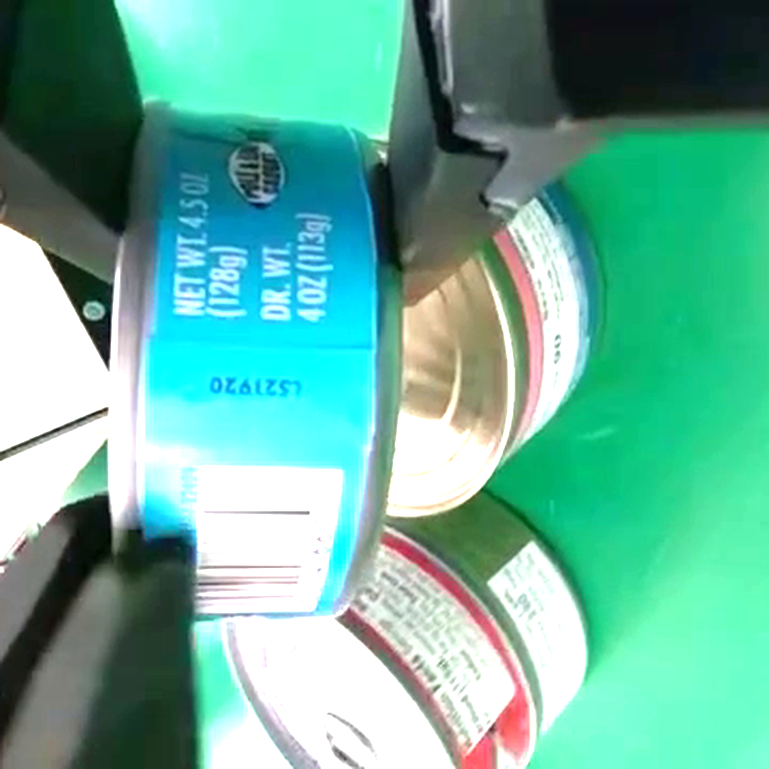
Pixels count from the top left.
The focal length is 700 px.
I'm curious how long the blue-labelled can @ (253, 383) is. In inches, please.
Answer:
Approx. 2.6 in
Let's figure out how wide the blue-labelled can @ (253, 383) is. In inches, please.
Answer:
Approx. 1.3 in
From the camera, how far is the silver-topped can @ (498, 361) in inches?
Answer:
Approx. 4.8 in
